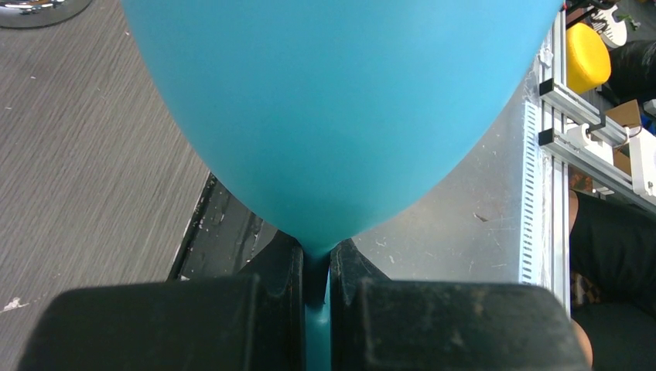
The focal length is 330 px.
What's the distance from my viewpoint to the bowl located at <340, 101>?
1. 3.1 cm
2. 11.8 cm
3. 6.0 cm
3

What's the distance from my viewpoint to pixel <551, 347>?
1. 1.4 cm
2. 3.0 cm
2

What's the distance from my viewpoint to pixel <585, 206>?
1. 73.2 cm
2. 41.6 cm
1

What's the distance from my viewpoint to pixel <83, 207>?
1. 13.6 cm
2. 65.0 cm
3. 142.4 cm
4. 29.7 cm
4

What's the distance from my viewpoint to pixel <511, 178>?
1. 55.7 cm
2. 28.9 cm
1

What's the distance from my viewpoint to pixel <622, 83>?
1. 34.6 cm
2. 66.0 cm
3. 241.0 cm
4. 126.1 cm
3

